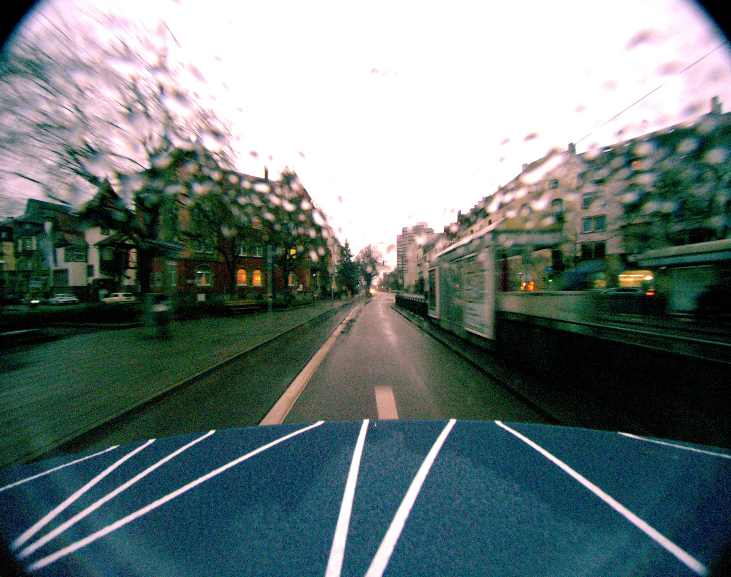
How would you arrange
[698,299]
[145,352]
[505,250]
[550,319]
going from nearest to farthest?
[550,319] → [505,250] → [145,352] → [698,299]

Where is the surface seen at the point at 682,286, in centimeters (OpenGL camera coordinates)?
(1213, 17, -988)

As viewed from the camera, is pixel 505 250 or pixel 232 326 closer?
pixel 505 250

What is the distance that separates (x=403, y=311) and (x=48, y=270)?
6089cm

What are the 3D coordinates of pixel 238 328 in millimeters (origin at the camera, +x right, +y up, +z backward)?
(-5281, -1533, -10542)

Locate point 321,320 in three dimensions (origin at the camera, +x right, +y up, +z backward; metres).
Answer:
(-2.65, -1.67, -14.92)

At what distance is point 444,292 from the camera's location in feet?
27.8

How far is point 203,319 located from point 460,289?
11892 millimetres

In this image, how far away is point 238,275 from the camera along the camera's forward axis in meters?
34.0

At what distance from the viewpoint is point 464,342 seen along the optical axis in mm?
6639

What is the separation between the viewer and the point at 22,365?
5216mm

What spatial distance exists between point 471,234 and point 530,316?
184ft

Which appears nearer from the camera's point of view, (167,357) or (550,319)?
(550,319)

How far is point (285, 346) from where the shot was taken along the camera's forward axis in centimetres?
775

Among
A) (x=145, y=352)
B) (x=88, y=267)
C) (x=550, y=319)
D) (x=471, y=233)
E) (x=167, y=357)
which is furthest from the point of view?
(x=471, y=233)

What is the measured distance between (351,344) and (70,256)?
56.8 meters

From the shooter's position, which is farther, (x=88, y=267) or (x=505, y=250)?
(x=88, y=267)

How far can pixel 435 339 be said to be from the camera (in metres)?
7.91

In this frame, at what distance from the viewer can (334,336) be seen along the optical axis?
9.33 meters

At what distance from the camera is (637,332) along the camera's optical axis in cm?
939

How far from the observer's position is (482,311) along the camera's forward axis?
5.42 m

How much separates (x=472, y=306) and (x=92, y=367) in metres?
8.13

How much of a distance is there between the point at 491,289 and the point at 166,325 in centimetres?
915
